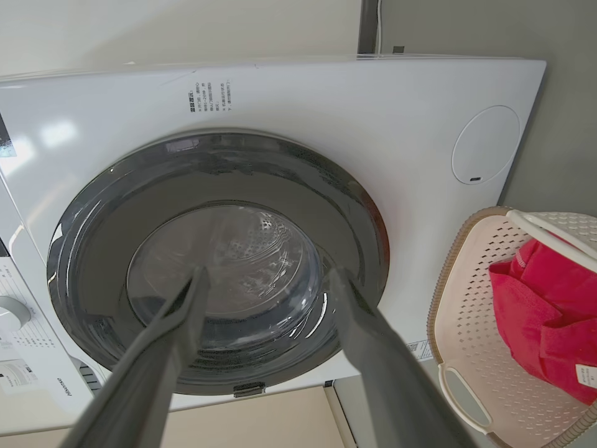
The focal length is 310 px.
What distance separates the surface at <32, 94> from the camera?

About 26.5 centimeters

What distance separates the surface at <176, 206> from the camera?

About 32.7 centimeters

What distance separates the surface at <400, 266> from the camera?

About 46.6 centimeters

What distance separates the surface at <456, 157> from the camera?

About 39.1 centimeters

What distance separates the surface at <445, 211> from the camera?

About 42.9 centimeters

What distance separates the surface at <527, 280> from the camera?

About 39.4 centimeters

